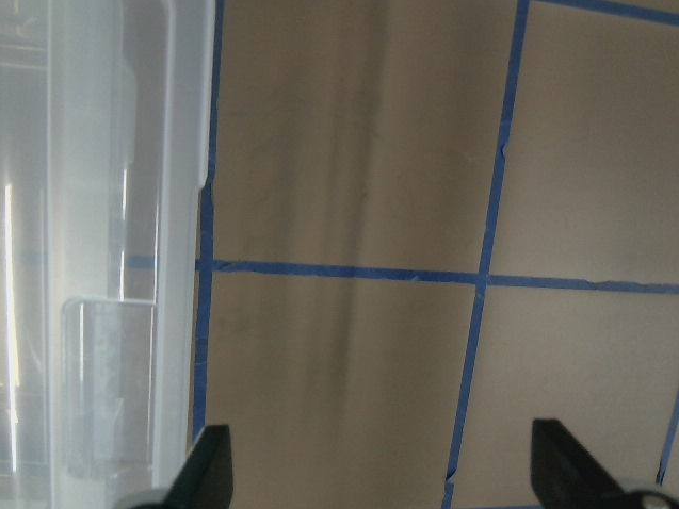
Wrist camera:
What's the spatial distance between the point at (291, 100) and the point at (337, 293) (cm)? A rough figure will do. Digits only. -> 16
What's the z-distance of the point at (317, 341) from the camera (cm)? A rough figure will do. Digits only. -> 43
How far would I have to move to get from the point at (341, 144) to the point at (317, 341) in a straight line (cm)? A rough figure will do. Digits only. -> 17
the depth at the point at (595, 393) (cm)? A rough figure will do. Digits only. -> 49
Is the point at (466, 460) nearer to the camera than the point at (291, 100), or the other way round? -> point at (291, 100)
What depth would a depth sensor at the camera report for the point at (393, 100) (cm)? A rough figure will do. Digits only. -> 39
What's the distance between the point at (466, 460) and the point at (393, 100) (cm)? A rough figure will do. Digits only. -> 34
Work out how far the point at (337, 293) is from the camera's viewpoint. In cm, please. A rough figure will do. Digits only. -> 42
